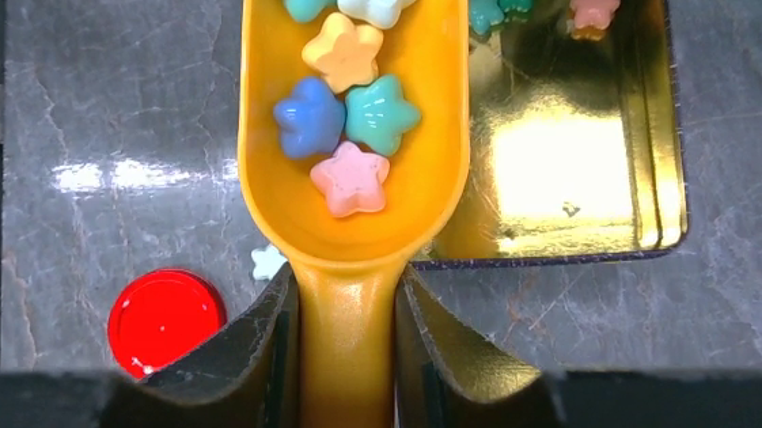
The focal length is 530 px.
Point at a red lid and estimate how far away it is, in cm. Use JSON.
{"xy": [167, 311], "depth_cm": 29.7}
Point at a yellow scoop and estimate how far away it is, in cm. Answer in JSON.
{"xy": [349, 261], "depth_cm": 12.1}
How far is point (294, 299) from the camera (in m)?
0.121
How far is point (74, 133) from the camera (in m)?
0.315
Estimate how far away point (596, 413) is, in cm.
3.3
